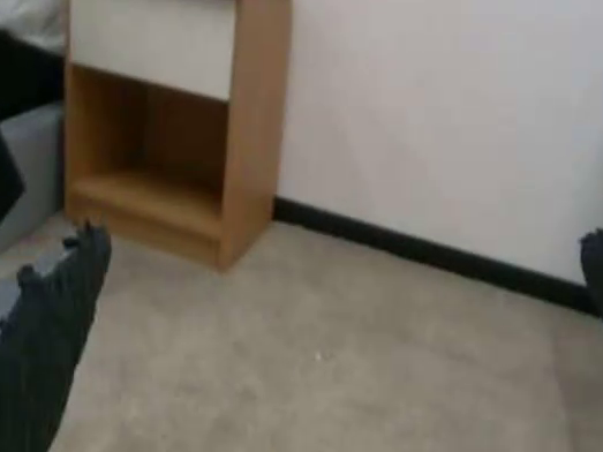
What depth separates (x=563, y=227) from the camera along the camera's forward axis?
1.273 metres

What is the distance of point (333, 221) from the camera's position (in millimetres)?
1425

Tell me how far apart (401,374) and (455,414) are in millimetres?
108

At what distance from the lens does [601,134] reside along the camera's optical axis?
1217 millimetres

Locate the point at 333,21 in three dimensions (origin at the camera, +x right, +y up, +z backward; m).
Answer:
(0.077, 0.366, -1.352)

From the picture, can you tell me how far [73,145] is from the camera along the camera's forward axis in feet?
4.051

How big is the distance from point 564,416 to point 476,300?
13.14 inches

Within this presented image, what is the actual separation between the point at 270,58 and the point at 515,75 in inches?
21.42

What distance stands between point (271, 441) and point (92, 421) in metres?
0.248

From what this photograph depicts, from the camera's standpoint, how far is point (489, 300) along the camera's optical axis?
1.266m

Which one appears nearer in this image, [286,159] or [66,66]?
[66,66]

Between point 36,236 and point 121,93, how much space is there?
347mm

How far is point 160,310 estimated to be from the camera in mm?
1023

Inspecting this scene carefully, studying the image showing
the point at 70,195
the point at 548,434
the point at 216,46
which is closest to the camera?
the point at 548,434

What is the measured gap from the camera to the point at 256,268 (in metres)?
1.222

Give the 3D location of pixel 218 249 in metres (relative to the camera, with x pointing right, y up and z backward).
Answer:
(-0.174, -0.038, -1.179)

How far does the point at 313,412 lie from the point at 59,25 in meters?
0.836

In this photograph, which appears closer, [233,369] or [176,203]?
[233,369]

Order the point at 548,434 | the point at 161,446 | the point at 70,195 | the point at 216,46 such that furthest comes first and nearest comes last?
the point at 70,195 → the point at 216,46 → the point at 548,434 → the point at 161,446

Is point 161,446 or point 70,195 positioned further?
point 70,195

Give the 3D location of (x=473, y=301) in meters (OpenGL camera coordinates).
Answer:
(0.383, -0.127, -1.254)

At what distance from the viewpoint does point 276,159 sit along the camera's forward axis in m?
1.418

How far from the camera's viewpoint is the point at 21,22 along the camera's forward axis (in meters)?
1.081
